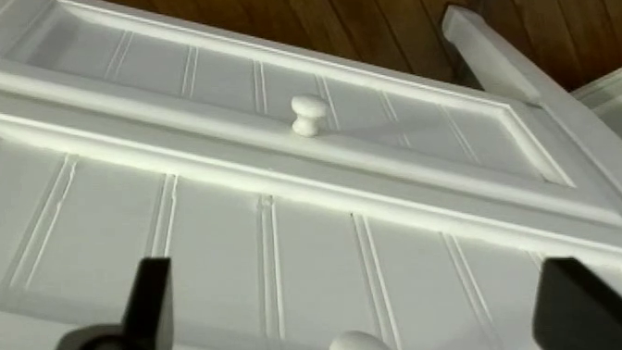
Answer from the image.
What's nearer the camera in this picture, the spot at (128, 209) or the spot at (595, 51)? spot at (128, 209)
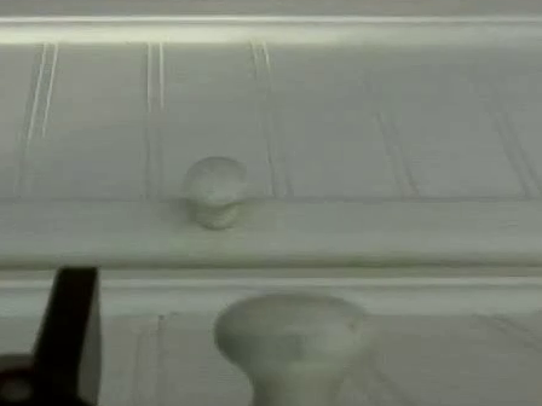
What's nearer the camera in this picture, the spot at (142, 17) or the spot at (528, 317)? spot at (528, 317)
